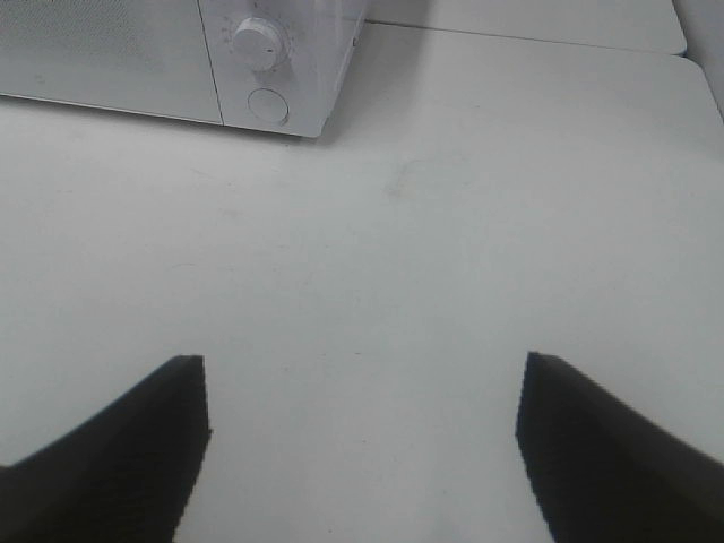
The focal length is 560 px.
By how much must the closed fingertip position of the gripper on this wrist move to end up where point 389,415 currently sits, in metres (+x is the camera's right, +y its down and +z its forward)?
(0.018, 0.077, 0.248)

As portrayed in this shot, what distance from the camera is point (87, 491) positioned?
7.1 centimetres

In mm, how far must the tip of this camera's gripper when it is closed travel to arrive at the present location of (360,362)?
276

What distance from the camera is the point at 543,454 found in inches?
4.26

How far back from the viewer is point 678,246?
1.547 feet

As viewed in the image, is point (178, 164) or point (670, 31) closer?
point (178, 164)

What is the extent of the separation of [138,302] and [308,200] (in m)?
0.162

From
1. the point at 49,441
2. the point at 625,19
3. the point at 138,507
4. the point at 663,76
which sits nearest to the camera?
the point at 138,507

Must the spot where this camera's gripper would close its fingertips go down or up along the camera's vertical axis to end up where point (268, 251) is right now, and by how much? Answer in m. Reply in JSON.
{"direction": "up", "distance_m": 0.030}

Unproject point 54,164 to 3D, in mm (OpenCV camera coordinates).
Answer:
(-277, -77, 515)

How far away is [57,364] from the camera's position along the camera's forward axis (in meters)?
0.384

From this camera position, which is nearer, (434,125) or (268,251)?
(268,251)

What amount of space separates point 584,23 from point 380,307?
499 mm

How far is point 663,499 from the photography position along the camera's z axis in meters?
0.070

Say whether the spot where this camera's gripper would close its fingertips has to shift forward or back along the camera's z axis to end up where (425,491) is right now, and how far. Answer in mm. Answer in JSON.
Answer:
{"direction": "forward", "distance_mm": 217}

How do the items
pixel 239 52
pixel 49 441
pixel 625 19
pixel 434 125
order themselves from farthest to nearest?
1. pixel 625 19
2. pixel 434 125
3. pixel 239 52
4. pixel 49 441

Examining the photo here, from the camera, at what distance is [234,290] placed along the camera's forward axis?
430mm

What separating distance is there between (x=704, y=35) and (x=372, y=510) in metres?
0.639

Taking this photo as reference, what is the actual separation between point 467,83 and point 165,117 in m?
0.316

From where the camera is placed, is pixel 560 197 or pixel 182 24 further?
pixel 560 197

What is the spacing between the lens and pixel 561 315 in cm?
42.3

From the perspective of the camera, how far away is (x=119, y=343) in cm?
39.7

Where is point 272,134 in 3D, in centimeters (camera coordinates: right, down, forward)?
(-8.8, -11.3, 55.2)

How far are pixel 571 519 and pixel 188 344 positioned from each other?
1.116ft

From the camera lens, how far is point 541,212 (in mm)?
493

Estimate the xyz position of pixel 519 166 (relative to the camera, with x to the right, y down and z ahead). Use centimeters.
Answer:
(14.8, -7.8, 53.0)

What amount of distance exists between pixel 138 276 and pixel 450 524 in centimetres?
28.2
